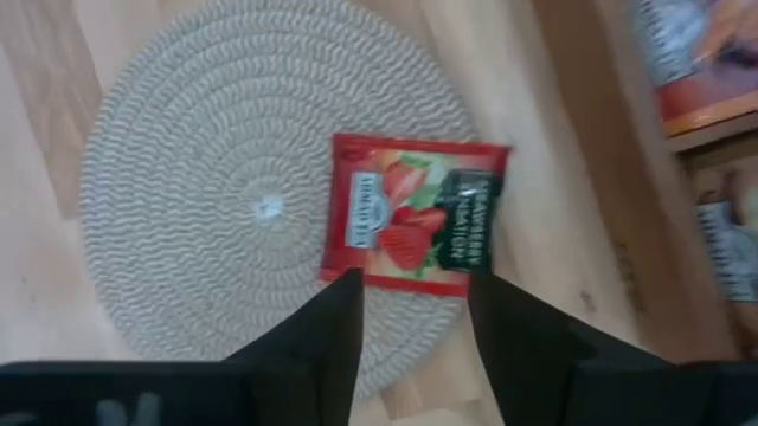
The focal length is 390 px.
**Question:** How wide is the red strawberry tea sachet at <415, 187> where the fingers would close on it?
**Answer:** ~6.8 centimetres.

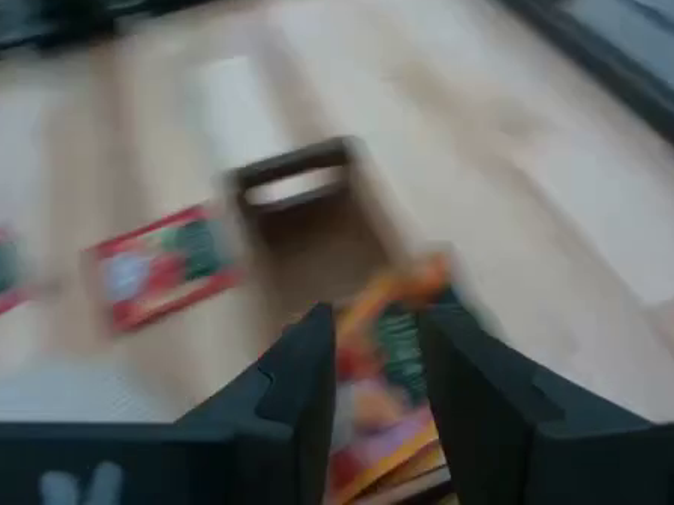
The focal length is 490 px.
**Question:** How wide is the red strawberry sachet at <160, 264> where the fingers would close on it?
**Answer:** ~7.1 centimetres.

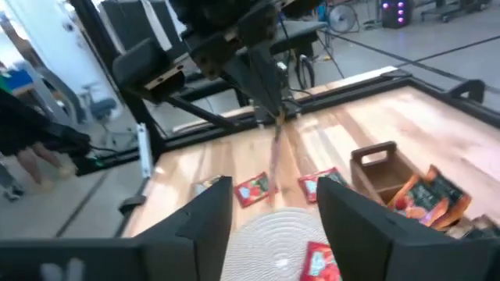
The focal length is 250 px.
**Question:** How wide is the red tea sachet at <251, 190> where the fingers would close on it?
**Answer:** ~6.5 centimetres.

